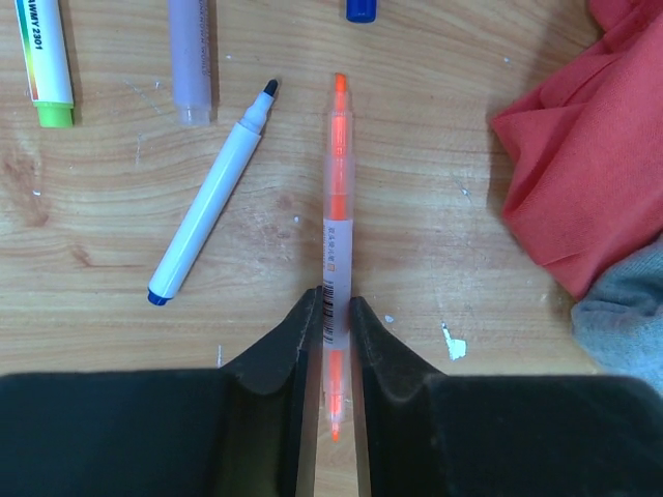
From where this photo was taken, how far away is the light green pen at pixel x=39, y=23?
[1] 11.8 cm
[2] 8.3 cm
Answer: [1] 11.8 cm
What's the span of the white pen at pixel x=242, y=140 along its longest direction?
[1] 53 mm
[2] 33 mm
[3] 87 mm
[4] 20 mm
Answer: [3] 87 mm
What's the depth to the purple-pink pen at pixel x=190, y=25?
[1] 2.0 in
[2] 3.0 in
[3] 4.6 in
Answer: [3] 4.6 in
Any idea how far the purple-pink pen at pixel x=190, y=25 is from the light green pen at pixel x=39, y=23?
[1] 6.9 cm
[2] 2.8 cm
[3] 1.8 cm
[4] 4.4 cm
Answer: [4] 4.4 cm
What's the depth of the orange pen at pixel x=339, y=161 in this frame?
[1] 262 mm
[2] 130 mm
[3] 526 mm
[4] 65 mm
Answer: [2] 130 mm
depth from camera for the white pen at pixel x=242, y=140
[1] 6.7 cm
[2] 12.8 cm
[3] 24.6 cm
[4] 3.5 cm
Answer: [2] 12.8 cm
